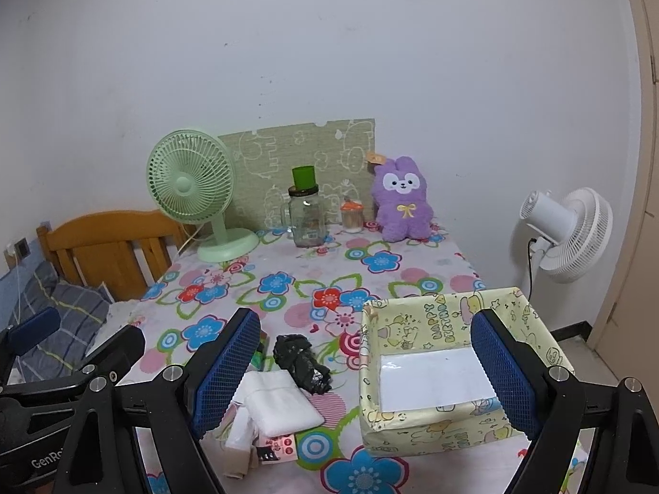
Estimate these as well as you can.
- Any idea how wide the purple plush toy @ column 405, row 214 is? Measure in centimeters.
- About 11.9 cm
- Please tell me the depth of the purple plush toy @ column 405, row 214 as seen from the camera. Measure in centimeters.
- About 67.9 cm
